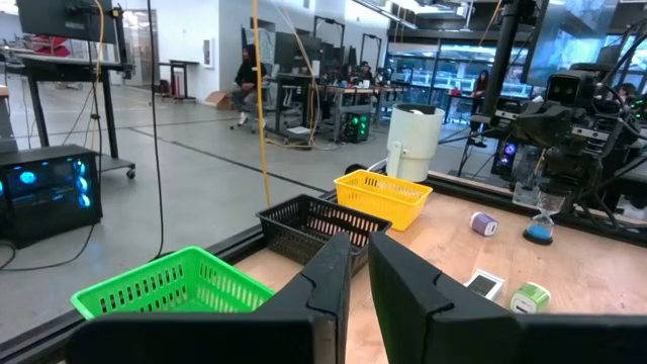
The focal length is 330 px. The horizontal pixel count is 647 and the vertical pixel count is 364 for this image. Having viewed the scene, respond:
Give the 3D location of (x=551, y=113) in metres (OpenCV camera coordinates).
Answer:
(0.334, -0.107, 0.481)

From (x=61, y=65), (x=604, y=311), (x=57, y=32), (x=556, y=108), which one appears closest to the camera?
(x=604, y=311)

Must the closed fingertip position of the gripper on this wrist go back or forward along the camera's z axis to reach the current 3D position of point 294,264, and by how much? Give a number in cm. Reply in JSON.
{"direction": "forward", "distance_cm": 31.8}

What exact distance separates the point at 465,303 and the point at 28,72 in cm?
291.7

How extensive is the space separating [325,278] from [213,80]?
20.615 ft

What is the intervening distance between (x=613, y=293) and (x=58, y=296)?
1912 millimetres

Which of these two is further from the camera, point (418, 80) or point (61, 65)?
point (418, 80)

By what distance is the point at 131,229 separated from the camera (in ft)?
6.686

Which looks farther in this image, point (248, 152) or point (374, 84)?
point (374, 84)

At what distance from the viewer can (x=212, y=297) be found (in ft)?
1.046

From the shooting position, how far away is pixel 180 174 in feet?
9.822

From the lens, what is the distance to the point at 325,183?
117.95 inches

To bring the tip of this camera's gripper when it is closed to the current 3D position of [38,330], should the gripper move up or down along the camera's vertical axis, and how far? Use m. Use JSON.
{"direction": "down", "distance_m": 0.103}

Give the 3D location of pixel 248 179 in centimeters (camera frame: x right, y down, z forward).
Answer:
(-72.8, -5.7, 305.5)

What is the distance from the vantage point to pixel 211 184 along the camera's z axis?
2830mm

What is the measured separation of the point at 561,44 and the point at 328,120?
3.494 meters

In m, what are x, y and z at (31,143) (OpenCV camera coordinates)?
(-2.555, -0.369, 2.812)

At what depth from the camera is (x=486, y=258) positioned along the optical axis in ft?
1.604

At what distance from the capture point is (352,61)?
4675 mm

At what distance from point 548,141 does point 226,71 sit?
586.4 cm

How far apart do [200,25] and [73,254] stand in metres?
4.857

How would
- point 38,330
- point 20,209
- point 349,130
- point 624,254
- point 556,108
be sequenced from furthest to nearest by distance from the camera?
point 349,130, point 20,209, point 624,254, point 556,108, point 38,330

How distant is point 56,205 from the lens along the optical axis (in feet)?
6.221

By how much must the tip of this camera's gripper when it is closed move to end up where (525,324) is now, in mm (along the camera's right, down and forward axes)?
(11, -4, -75)

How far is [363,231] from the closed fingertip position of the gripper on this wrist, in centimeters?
36.4

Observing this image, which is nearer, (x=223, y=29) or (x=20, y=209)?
(x=20, y=209)

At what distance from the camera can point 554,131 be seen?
48.5 cm
